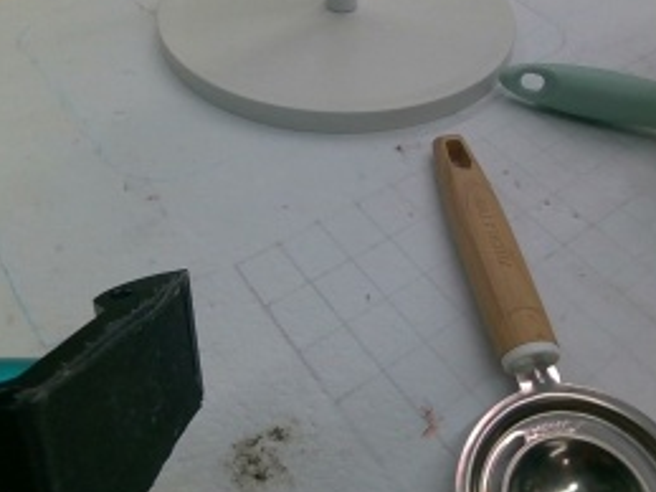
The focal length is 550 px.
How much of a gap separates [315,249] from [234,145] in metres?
0.08

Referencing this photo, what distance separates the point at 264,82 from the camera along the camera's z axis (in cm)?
28.7

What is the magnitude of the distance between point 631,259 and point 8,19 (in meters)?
0.36

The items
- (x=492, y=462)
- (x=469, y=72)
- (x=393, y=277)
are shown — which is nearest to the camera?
(x=492, y=462)

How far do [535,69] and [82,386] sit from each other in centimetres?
27.3

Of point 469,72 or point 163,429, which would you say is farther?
point 469,72

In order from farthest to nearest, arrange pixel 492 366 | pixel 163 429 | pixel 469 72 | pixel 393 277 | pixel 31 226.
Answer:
1. pixel 469 72
2. pixel 31 226
3. pixel 393 277
4. pixel 492 366
5. pixel 163 429

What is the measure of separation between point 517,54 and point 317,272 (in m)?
0.20

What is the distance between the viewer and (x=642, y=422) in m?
0.16

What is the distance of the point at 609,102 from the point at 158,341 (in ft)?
0.85

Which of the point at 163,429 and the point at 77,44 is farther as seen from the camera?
the point at 77,44

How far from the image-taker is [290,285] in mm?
219

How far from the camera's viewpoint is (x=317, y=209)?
0.802ft

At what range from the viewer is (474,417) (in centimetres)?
18.0

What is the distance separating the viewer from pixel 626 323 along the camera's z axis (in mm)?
200

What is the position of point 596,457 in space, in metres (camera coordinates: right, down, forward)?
(0.083, 0.066, 0.159)

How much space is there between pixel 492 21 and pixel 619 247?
6.68 inches

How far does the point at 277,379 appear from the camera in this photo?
0.19 meters

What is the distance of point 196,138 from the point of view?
277 mm

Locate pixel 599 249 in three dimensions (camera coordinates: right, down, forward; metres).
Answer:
(0.117, 0.001, 0.224)

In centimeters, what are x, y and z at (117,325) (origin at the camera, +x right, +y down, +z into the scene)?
(-2.7, 1.0, 7.6)

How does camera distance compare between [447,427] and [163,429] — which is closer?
[163,429]

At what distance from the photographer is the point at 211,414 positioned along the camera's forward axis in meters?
0.19
